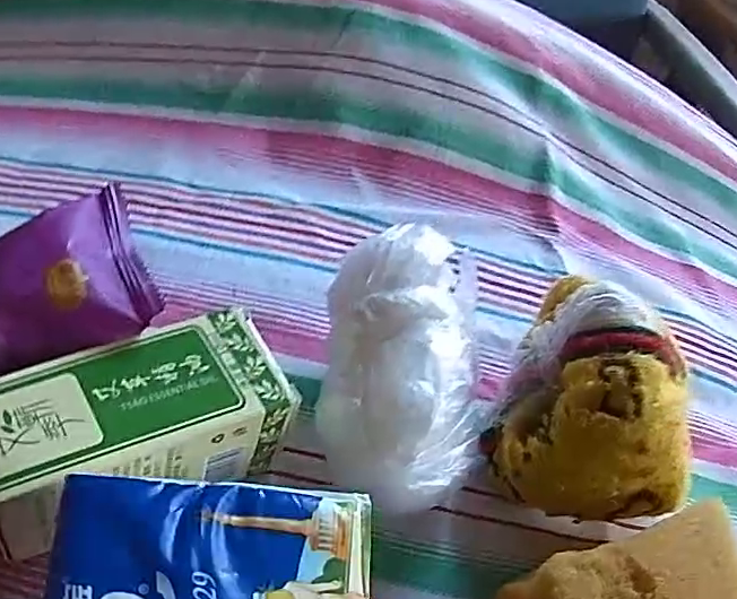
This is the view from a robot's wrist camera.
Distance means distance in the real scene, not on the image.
[request] How far from pixel x=707, y=305 is pixel x=518, y=173?
[reply] The distance is about 10.1 centimetres.
[request] is pixel x=353, y=465 nearer to camera compared to pixel x=707, y=305
Reply YES or NO.
[reply] YES
[request] Let me check the distance from pixel x=353, y=465 to pixel x=136, y=171.
[reply] Straight line: 14.5 centimetres.
[request] Pixel x=376, y=307 — depth?
[reply] Around 17.4 centimetres.
